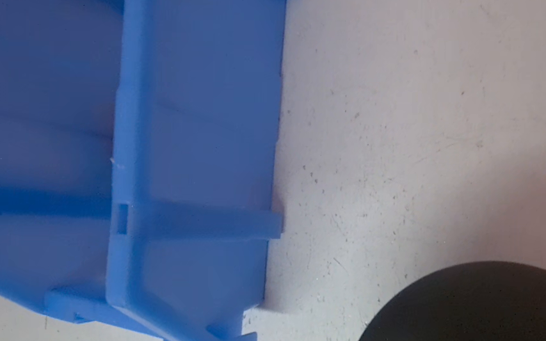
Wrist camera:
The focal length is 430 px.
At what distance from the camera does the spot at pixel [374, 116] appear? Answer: 24.3 cm.
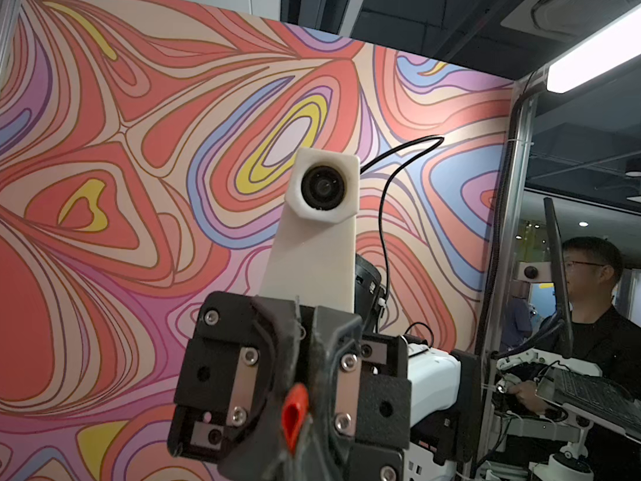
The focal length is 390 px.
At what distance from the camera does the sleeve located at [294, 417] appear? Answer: 9.0 cm.
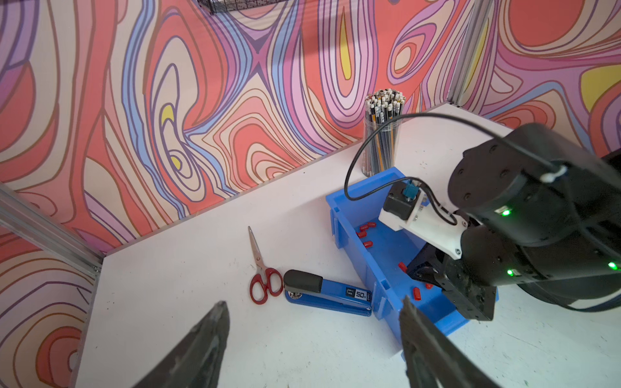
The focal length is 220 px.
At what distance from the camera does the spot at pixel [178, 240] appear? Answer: 52.1 cm.
